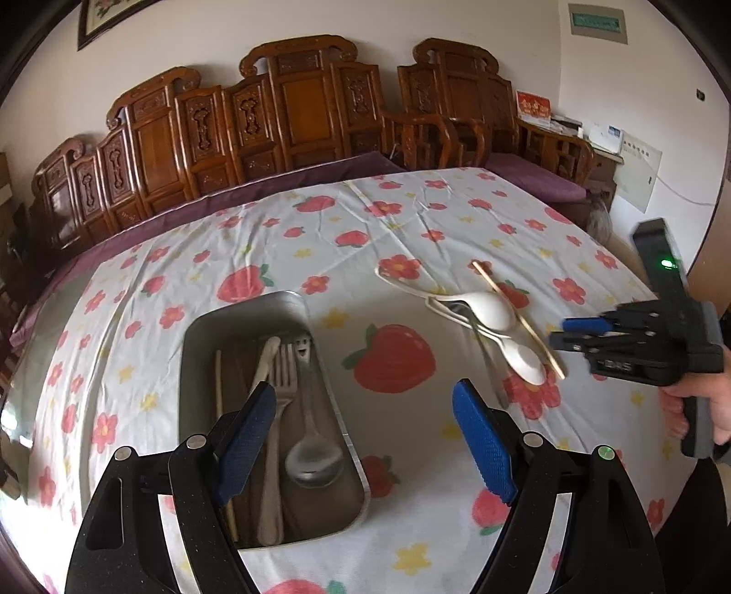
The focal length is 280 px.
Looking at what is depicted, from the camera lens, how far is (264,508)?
0.526 feet

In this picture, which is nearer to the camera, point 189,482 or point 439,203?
point 189,482

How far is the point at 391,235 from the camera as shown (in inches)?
16.25

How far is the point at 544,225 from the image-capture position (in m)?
0.437

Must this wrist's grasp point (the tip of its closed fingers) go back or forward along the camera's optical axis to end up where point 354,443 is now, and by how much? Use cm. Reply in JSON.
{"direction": "forward", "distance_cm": 7.5}

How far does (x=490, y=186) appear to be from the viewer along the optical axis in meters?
0.569

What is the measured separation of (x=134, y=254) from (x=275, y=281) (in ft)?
1.439

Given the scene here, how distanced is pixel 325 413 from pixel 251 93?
50.23 inches

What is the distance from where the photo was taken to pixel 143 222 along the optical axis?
918 mm

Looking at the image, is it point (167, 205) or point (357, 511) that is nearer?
point (357, 511)

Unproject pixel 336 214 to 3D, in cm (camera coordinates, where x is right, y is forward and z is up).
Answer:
(-5.0, 47.4, 16.9)

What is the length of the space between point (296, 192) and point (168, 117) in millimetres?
934

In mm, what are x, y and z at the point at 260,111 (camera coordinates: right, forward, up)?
(-443, 911, 848)

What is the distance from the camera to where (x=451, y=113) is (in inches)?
42.84

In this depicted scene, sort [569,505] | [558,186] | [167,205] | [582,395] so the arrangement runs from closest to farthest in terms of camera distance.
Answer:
[569,505] → [582,395] → [558,186] → [167,205]

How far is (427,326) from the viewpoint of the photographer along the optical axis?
28.5cm

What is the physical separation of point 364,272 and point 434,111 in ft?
3.988

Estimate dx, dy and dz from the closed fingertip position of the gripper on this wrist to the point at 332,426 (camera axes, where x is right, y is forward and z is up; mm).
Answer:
(-26, 85, -60)

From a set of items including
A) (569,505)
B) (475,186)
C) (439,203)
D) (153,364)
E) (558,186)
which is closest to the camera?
(569,505)

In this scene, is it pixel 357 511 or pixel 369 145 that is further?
pixel 369 145

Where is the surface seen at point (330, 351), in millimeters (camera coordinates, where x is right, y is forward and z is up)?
(-34, 270, -39)

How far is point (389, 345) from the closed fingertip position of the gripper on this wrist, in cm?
14.4

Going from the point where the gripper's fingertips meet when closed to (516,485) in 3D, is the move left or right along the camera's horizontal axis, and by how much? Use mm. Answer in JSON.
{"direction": "right", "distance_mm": 41}

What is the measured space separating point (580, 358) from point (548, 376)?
56 mm

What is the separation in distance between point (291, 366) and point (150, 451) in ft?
0.582

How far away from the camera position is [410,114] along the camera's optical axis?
2.739ft

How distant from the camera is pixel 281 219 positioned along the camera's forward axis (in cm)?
48.3
